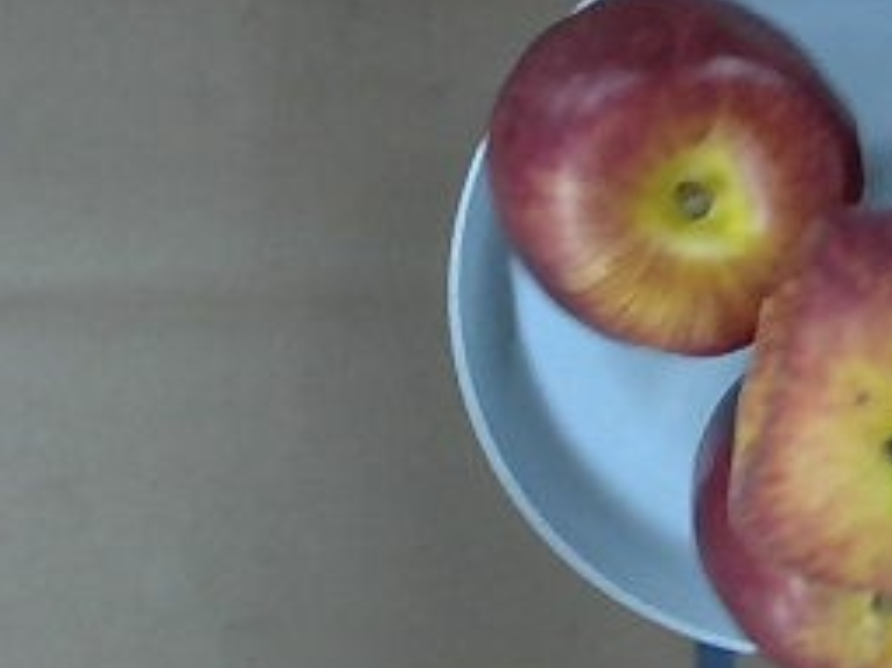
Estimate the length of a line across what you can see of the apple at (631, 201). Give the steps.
True size: about 6.8 cm
Opposite edges: (558, 299), (766, 22)
Size in the image = sqrt((766 - 558)^2 + (299 - 22)^2) = 346 px
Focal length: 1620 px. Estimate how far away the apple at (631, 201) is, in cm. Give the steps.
Distance from the camera = focal length * true size / size in the image = 1620 * 6.8 / 346 = 31.8 cm
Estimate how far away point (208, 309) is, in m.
0.388
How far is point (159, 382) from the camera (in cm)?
39.2
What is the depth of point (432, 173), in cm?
38.2
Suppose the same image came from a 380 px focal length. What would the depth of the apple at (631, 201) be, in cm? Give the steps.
Distance from the camera = focal length * true size / size in the image = 380 * 6.8 / 346 = 7.5 cm
